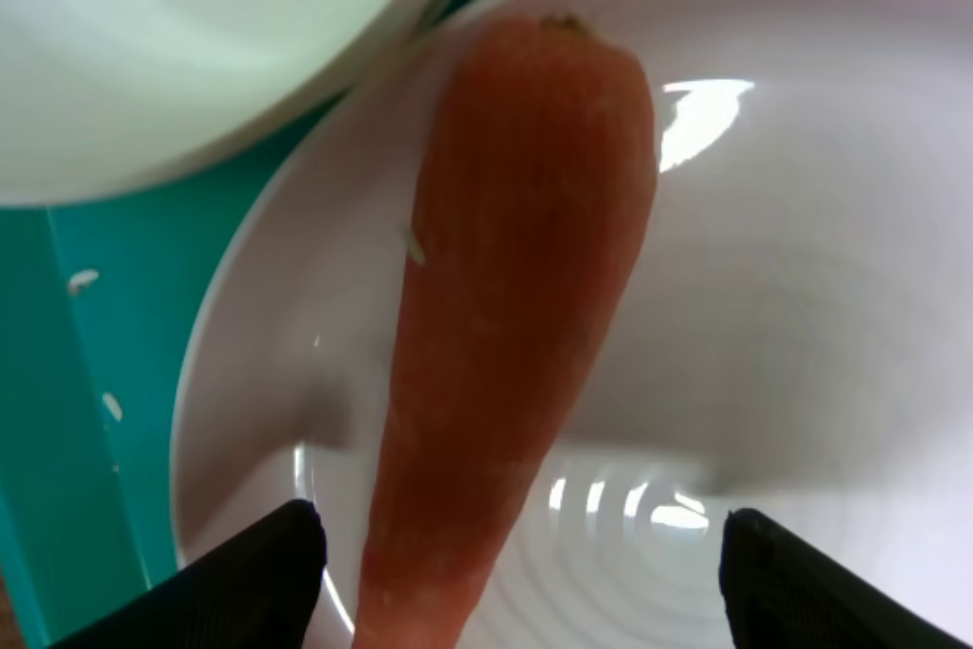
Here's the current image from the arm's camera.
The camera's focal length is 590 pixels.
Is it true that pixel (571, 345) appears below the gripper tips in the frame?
nope
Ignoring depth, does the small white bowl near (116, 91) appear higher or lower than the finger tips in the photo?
higher
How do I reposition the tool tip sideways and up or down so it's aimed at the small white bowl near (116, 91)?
left 6.7 centimeters, up 6.5 centimeters
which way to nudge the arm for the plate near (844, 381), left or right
right
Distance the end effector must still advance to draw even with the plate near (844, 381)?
about 1.6 centimeters
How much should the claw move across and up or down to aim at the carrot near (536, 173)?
right 0.2 centimeters, up 5.7 centimeters
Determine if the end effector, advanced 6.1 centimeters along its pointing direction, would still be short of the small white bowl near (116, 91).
nope
